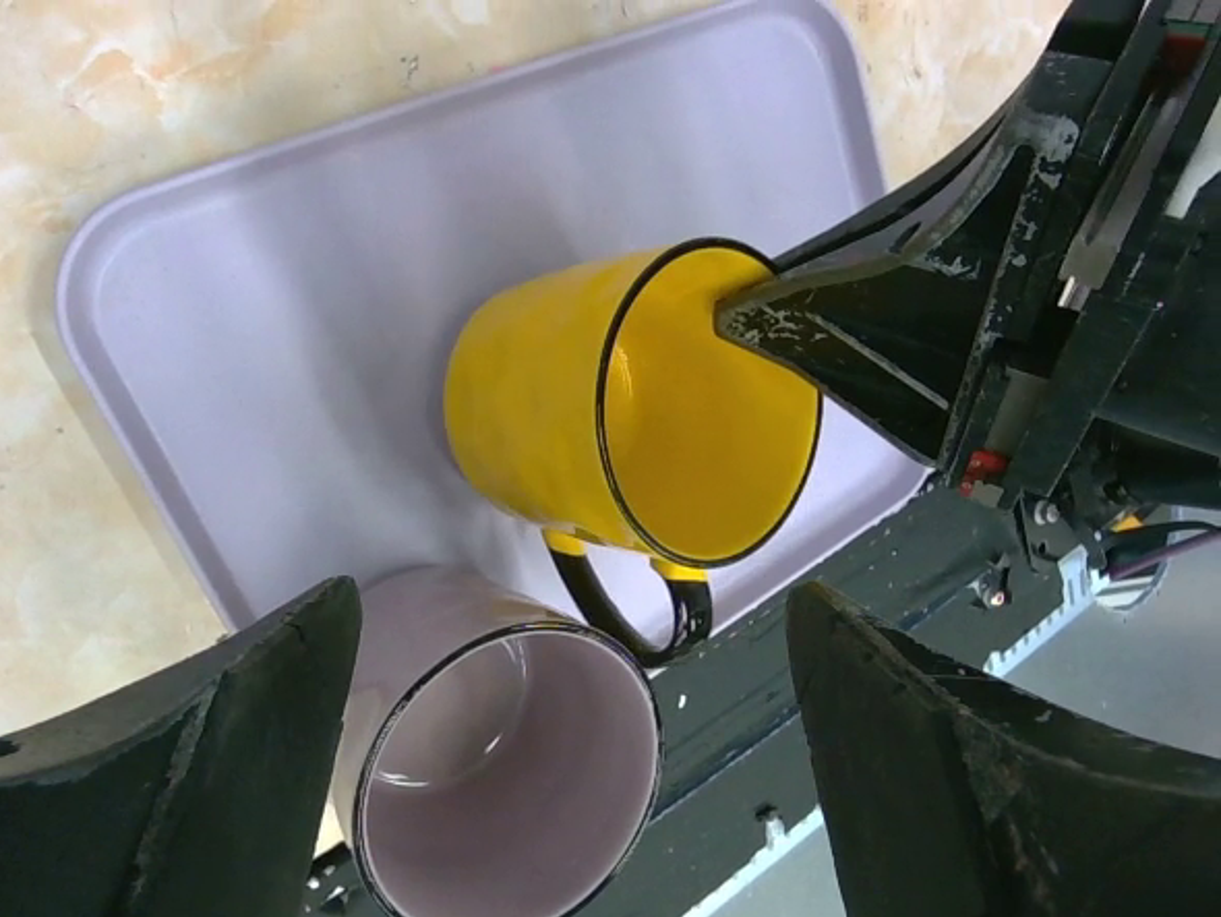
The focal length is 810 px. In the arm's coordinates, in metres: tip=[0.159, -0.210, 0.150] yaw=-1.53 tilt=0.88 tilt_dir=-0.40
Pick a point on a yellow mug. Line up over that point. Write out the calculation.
Yellow mug: at (597, 446)
Where the gripper would land: (390, 521)
Error right in the image ≈ 0.027 m
Error up in the image ≈ 0.027 m
Image right, in the arm's axes = (cos(yaw), sin(yaw)) = (cos(-1.53), sin(-1.53)) = (0.041, -0.999)
Image up, in the arm's axes = (-sin(yaw), cos(yaw)) = (0.999, 0.041)
Move = error right × image right + error up × image up = 0.027 × (0.041, -0.999) + 0.027 × (0.999, 0.041) = (0.028, -0.026) m
New position = tip + move = (0.159, -0.210) + (0.028, -0.026) = (0.187, -0.236) m
Distance to move = √(0.028² + (-0.026)²) = 0.038 m
Lined up before the move (within 0.02 m)? 0.038 ≥ 0.02, so no
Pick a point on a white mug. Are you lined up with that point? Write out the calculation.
White mug: at (497, 771)
Where the gripper would land: (390, 521)
Error right in the image ≈ 0.031 m
Error up in the image ≈ -0.087 m
Image right, in the arm's axes = (cos(yaw), sin(yaw)) = (cos(-1.53), sin(-1.53)) = (0.041, -0.999)
Image up, in the arm's axes = (-sin(yaw), cos(yaw)) = (0.999, 0.041)
Move = error right × image right + error up × image up = 0.031 × (0.041, -0.999) + (-0.087) × (0.999, 0.041) = (-0.086, -0.035) m
New position = tip + move = (0.159, -0.210) + (-0.086, -0.035) = (0.073, -0.245) m
Distance to move = √((-0.086)² + (-0.035)²) = 0.093 m
Lined up (within 0.02 m)? 0.093 ≥ 0.02, so no
